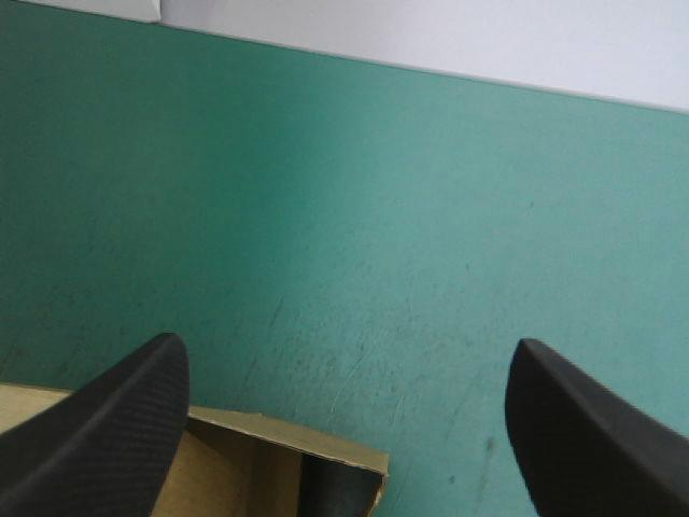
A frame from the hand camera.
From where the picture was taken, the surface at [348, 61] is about 57 centimetres away.
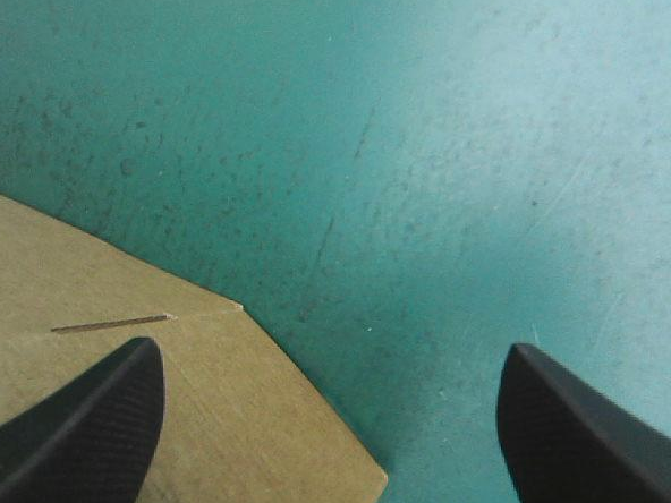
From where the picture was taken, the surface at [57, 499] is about 8 centimetres away.
